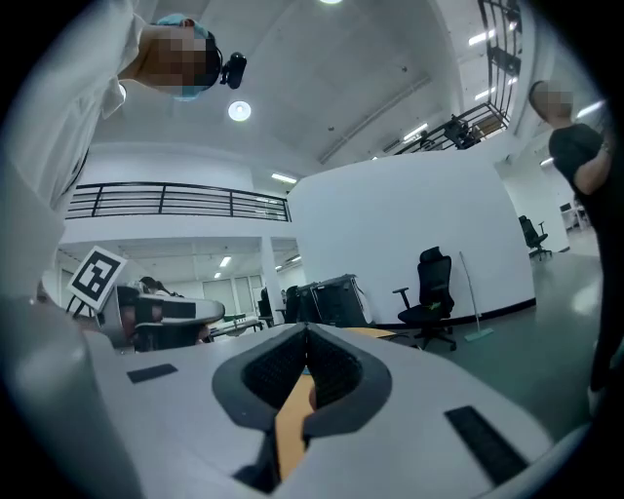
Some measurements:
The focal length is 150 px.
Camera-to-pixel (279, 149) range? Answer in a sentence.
Pixel (279, 149) sits about 4.54 m away.
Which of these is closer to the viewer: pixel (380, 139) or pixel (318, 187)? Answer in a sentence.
It looks like pixel (318, 187) is nearer.
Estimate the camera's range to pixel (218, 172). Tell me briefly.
Looks like 3.11 m.
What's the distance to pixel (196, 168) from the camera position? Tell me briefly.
Estimated at 2.75 m.
